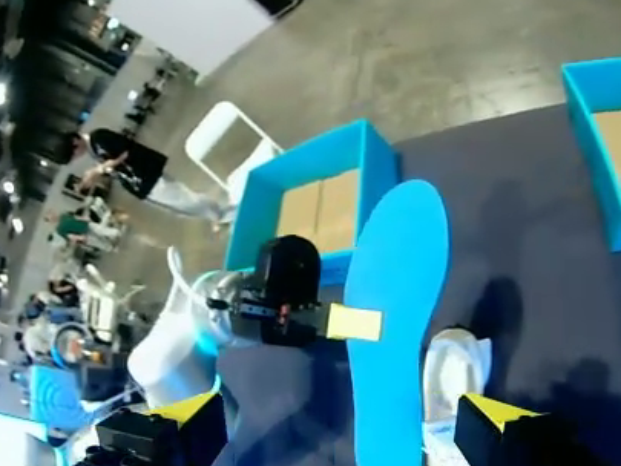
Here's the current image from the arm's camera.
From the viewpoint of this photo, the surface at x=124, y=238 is 4985 millimeters away.
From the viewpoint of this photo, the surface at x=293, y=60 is 3295 millimeters away.
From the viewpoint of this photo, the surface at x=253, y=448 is 656 millimeters away.
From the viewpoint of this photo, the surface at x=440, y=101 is 1710 millimeters away.
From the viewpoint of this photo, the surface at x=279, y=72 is 3352 millimeters away.
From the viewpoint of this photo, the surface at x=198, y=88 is 5636 millimeters away.
